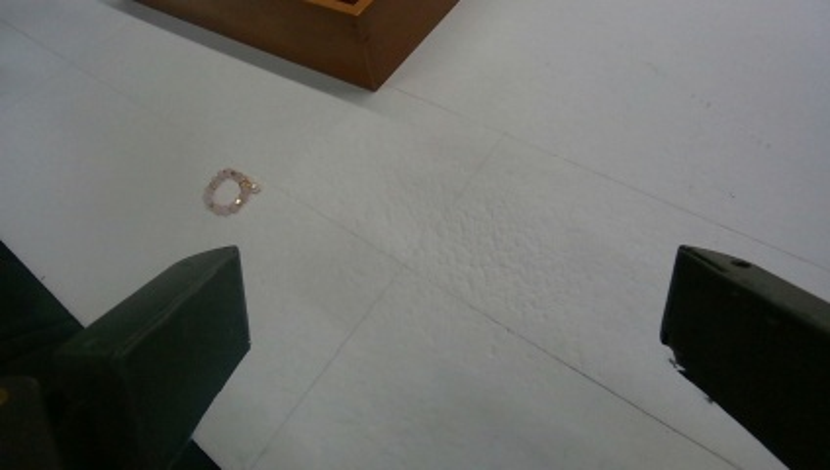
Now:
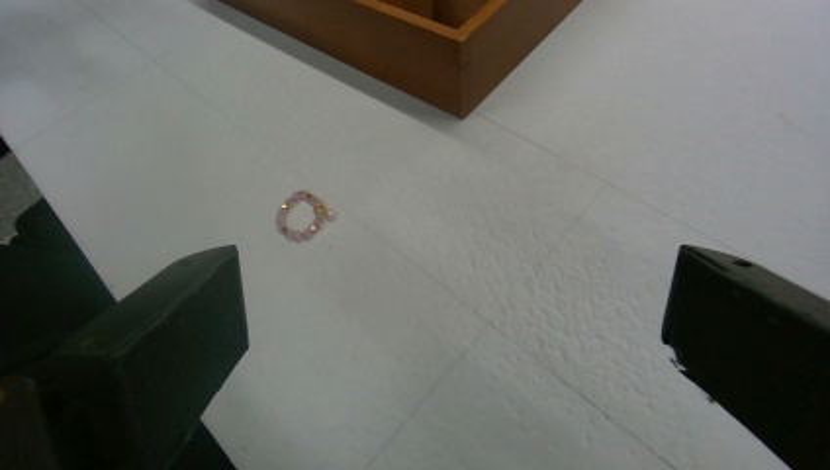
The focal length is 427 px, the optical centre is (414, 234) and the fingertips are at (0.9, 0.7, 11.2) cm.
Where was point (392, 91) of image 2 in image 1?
[308, 72]
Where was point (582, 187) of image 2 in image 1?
[483, 139]
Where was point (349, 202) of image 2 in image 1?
[272, 174]
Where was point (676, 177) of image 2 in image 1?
[564, 123]
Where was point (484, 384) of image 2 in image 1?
[401, 317]
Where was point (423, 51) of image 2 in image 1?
[327, 29]
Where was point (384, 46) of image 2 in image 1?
[292, 28]
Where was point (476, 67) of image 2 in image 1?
[379, 40]
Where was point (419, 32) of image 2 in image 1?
[319, 10]
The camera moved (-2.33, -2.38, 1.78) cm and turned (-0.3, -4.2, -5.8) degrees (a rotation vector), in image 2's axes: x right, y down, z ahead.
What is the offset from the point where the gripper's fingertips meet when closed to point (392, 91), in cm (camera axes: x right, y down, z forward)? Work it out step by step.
In image 1: (308, 72)
Lens distortion: small
Without the rotation = (308, 72) rotated by (0.3, 4.2, 5.8) degrees = (357, 64)
Shift in x = 357 − 392 = -35 px
Pixels from centre = 357 − 414 = -57 px
Depth = (focal length × move right − pixels from centre × move ahead) / shift = (427 × (-2.33) − (-57) × 1.78) / (-35) = (-994.91 − (-101.46)) / (-35) = -893.45 / (-35) = 25.5 cm
Right of the camera = (x − centre x) × depth / focal length = (392 − 414) × 25.5 / 427 = -1.3 cm
Down from the camera = (y − centre y) × depth / focal length = (91 − 234) × 25.5 / 427 = -8.5 cm
Offset = (right, down, depth) − fingertips = (-1.3, -8.5, 25.5) − (0.9, 0.7, 11.2) = (-2.2, -9.2, 14.3) cm
Between the fingers? no
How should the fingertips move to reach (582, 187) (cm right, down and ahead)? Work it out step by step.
In image 1: (483, 139)
Lens distortion: small
Without the rotation = (483, 139) rotated by (0.3, 4.2, 5.8) degrees = (525, 144)
Shift in x = 525 − 582 = -57 px
Pixels from centre = 525 − 414 = 111 px
Depth = (focal length × move right − pixels from centre × move ahead) / shift = (427 × (-2.33) − 111 × 1.78) / (-57) = (-994.91 − 197.58) / (-57) = -1192.49 / (-57) = 20.9 cm
Right of the camera = (x − centre x) × depth / focal length = (582 − 414) × 20.9 / 427 = 8.2 cm
Down from the camera = (y − centre y) × depth / focal length = (187 − 234) × 20.9 / 427 = -2.3 cm
Offset = (right, down, depth) − fingertips = (8.2, -2.3, 20.9) − (0.9, 0.7, 11.2) = (7.3, -3.0, 9.7) cm
Between the fingers? no
